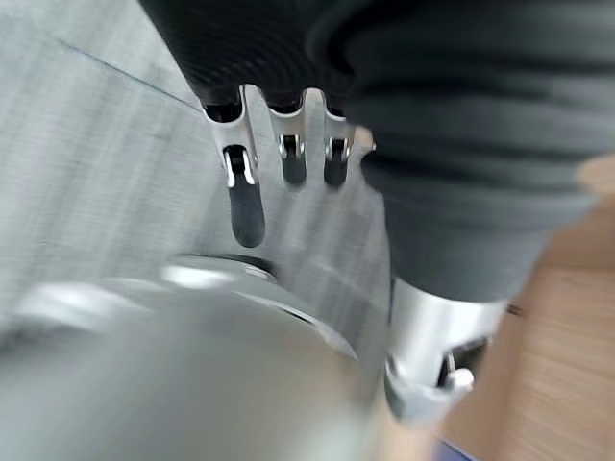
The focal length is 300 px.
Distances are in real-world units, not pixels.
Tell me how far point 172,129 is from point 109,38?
0.189 metres

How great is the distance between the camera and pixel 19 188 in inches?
20.05

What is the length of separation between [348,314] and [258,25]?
0.676 metres

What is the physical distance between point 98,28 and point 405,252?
747mm

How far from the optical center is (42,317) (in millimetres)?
199

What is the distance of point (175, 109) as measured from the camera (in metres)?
0.591

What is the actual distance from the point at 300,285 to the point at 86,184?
17.45 inches

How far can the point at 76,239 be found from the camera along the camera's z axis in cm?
53.6

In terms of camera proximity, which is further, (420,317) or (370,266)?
(370,266)

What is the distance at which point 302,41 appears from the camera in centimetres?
6.3

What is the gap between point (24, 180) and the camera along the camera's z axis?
1.678ft

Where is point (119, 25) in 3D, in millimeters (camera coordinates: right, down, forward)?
(-362, -415, 560)

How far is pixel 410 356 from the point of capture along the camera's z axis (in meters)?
0.103

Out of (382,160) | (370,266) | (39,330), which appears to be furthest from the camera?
(370,266)

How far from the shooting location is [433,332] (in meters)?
0.084

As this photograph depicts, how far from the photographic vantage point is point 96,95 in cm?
54.8

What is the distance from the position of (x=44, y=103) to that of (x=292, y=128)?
62.6 centimetres

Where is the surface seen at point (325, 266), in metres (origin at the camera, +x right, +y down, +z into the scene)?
(0.027, 0.045, 0.686)

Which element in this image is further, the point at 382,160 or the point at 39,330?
the point at 39,330

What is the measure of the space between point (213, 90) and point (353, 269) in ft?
2.090

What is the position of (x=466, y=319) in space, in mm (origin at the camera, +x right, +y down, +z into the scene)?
(39, 18, 76)

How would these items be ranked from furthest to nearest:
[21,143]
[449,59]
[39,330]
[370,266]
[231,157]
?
1. [370,266]
2. [21,143]
3. [39,330]
4. [231,157]
5. [449,59]

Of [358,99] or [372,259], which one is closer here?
[358,99]
